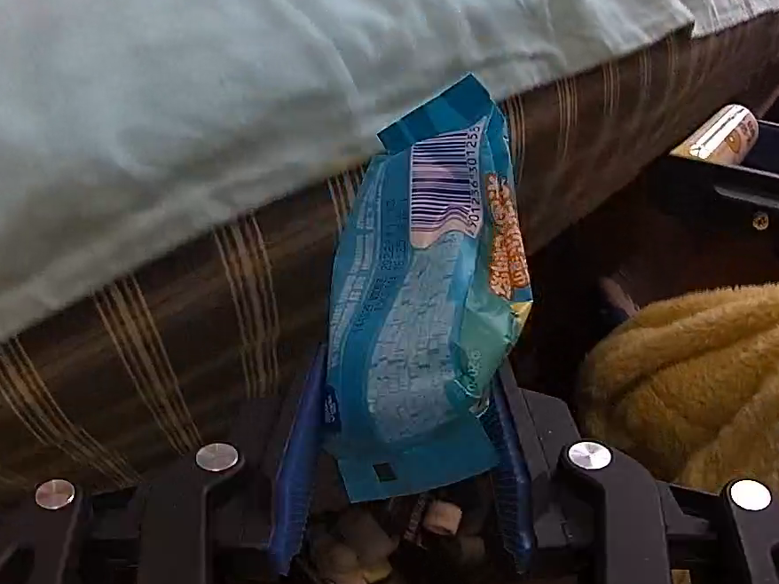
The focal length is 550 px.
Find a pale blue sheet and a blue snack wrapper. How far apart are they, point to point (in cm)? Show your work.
Pale blue sheet: pixel (129, 59), depth ≈ 14.1 cm
Blue snack wrapper: pixel (430, 288), depth ≈ 11.5 cm
Difference in the image plane ≈ 10.5 cm
Depth difference = 14.1 - 11.5 = 2.6 cm
Distance = sqrt(difference in the image plane^2 + depth difference^2) = sqrt(10.5^2 + 2.6^2) = 10.8 cm
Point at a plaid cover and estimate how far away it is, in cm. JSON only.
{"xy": [120, 383], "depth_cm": 15.0}
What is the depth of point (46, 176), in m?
0.120
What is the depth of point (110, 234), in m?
0.132
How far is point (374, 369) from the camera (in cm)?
10.5
